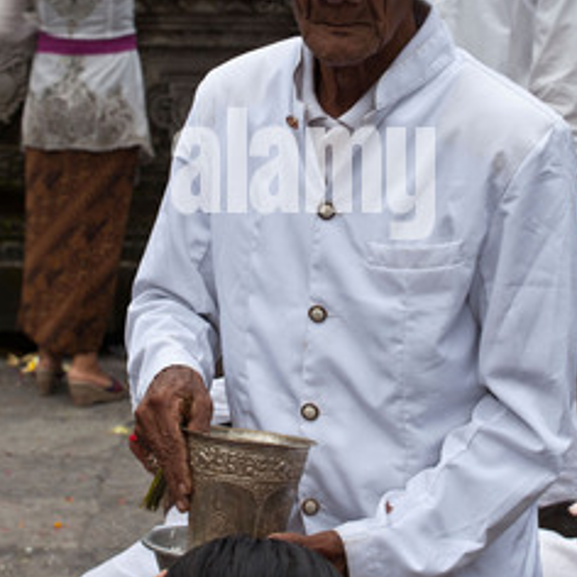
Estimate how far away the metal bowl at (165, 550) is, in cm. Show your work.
Edges: (165, 524), (165, 570)
Real size ≈ 6.2 cm
Size in the image = 570 - 524 = 46 px
Focal length ≈ 1840 px
Depth = focal length · real size / size in the image = 1840 · 6.2 / 46 = 248.0 cm
